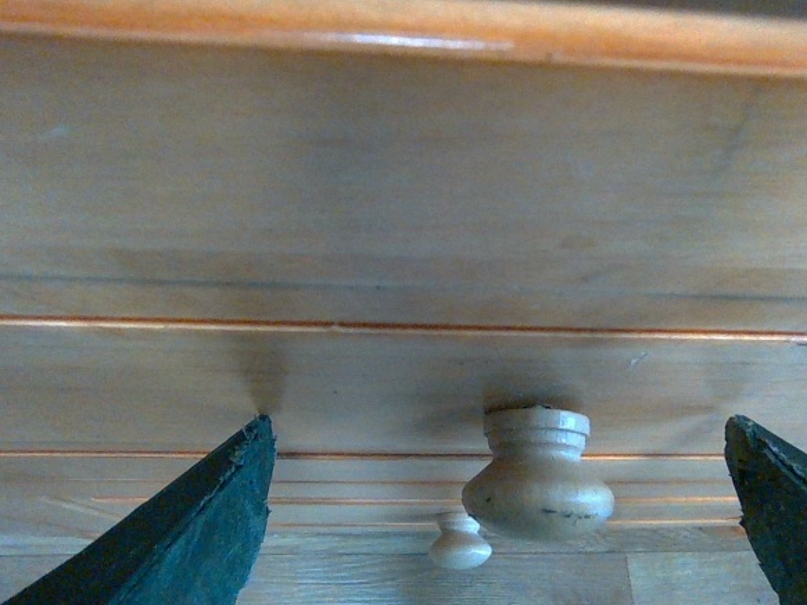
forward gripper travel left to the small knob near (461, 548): 6.3 centimetres.
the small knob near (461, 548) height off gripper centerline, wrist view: Down: 12.0 centimetres.
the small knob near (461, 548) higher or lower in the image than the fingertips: Lower.
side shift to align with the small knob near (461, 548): Left: 0.2 centimetres.
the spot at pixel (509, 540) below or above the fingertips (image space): Below.
